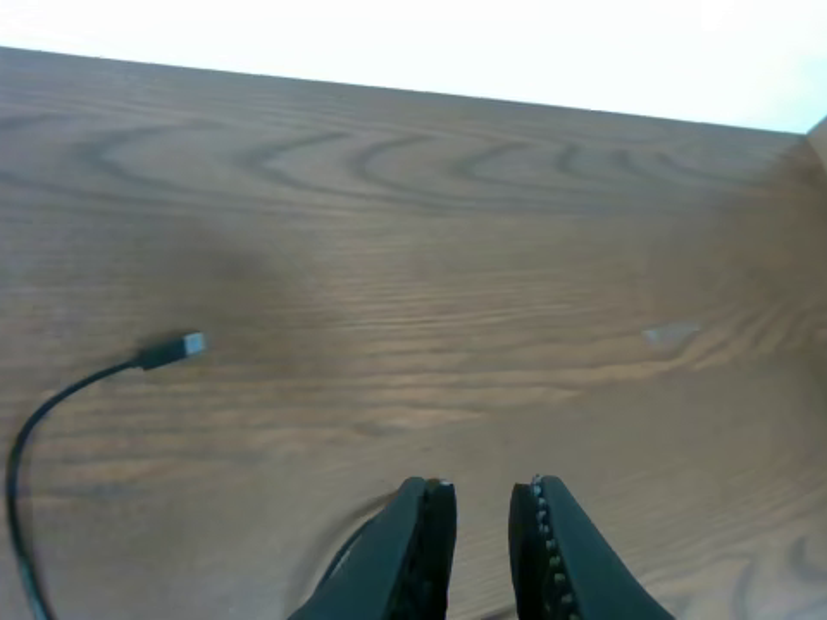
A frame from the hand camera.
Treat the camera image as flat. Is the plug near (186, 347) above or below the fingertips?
above
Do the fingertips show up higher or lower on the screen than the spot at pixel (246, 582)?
higher
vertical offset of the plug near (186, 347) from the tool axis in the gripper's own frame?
down: 114 mm
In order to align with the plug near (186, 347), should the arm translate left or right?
left
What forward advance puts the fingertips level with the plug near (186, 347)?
approx. 253 mm
